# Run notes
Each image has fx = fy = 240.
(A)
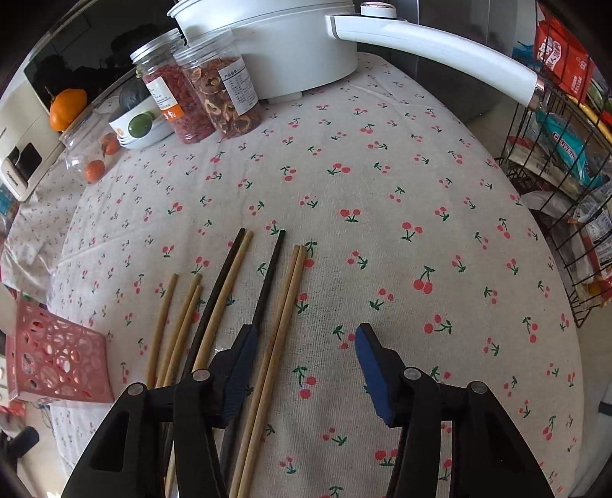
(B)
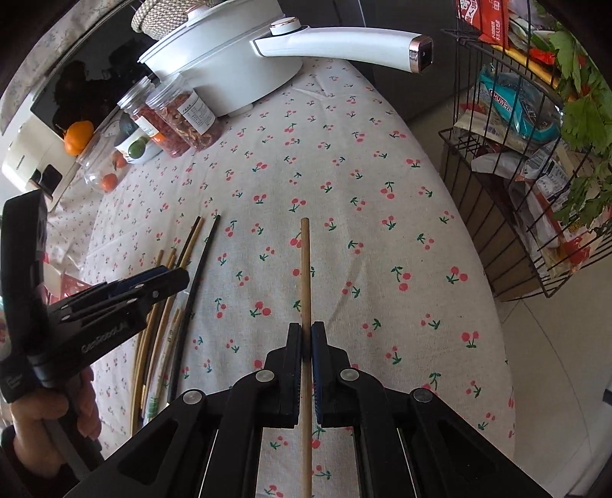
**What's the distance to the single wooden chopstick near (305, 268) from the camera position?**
13.9cm

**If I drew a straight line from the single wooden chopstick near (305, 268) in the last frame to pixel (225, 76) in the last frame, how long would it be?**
28.4cm

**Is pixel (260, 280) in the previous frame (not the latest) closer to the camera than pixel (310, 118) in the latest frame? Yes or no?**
yes

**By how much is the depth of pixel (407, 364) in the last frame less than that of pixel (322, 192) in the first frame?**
3.3cm

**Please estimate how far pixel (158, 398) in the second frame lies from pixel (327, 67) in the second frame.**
50.4cm

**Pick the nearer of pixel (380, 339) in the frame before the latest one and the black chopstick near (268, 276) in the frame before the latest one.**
pixel (380, 339) in the frame before the latest one

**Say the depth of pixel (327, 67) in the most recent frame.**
27.6cm

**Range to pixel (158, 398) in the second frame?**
18.1cm

